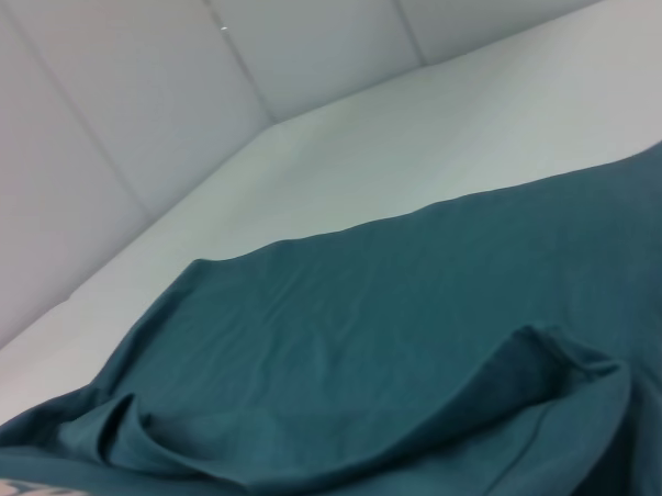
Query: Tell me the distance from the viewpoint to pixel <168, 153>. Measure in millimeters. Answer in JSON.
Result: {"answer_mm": 1194}
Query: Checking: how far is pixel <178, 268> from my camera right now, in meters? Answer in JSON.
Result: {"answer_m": 0.848}
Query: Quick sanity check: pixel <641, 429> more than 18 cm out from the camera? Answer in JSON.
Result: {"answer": true}
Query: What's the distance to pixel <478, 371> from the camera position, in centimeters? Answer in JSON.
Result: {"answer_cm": 36.0}
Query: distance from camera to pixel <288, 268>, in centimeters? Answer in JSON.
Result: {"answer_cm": 66.1}
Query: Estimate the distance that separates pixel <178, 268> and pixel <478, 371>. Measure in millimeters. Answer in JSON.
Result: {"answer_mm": 561}
